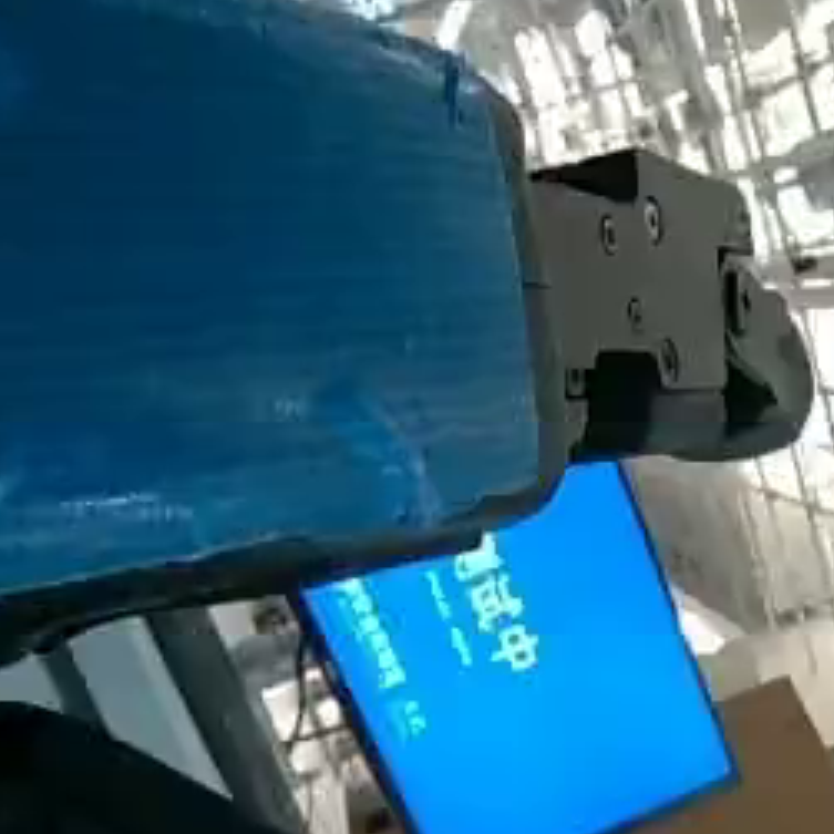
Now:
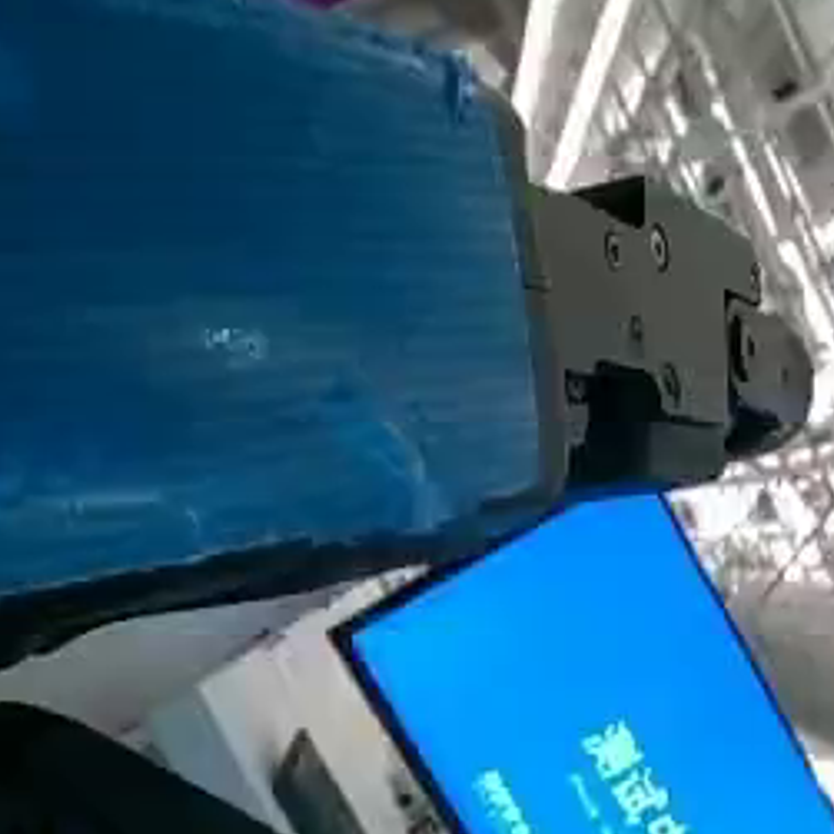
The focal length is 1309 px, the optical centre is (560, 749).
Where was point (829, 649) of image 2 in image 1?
[700, 498]
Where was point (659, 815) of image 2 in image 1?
[512, 624]
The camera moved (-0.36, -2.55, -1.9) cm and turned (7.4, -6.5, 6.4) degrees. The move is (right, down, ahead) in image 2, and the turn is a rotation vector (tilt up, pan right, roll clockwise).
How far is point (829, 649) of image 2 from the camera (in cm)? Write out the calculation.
In image 1: (700, 498)
Lens distortion: small
Corrected for the turn = (700, 498) rotated by (-7.4, 6.5, -6.4) degrees = (829, 645)
Shift in y = 645 - 649 = -4 px, too small to triangulate
Depth by eye ≈ 587.8 cm
